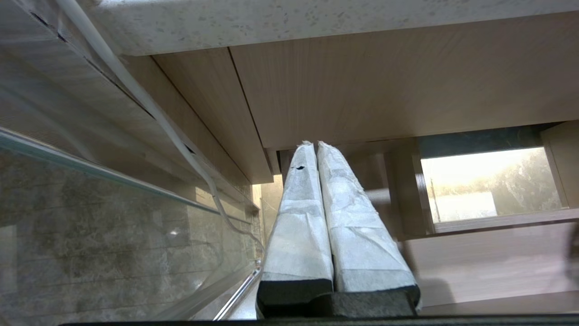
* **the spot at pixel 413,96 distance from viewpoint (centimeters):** 33.0
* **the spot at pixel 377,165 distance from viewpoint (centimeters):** 69.2
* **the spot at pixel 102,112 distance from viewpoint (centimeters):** 20.4
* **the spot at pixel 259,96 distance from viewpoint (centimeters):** 29.0
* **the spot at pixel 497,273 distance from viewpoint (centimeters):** 64.7
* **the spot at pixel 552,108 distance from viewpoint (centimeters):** 43.3
